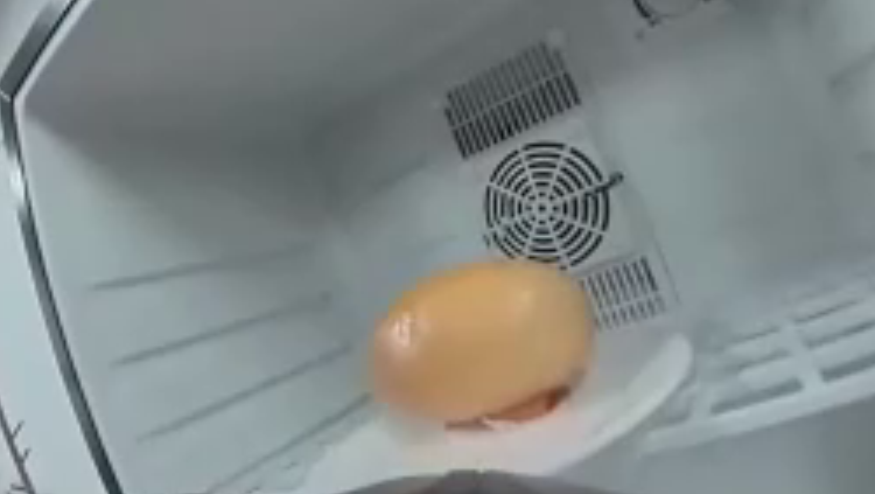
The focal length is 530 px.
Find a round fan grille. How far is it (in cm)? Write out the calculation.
Pixel: (544, 190)
Edges: (489, 190), (606, 213)
Apparent size = √((606 - 489)² + (213 - 190)²) = 119 px
Actual size ≈ 7.5 cm
Distance = focal length · actual size / apparent size = 530 · 7.5 / 119 = 33.4 cm
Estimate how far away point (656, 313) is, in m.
0.31
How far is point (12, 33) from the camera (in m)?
1.46
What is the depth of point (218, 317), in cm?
29.1
